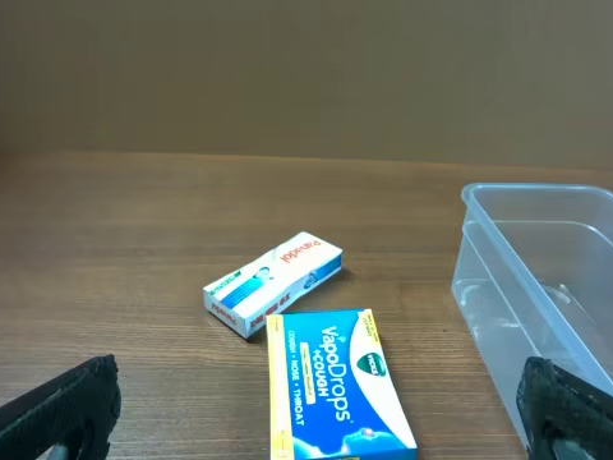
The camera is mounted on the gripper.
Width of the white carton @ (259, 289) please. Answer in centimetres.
I'd put it at 4.6 centimetres.
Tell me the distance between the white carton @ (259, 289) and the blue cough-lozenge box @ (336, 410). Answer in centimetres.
About 12.0 centimetres, straight-line.
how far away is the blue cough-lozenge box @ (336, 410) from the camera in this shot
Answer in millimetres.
That's 241 millimetres.
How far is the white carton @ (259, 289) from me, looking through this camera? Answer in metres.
Maybe 0.328 metres.
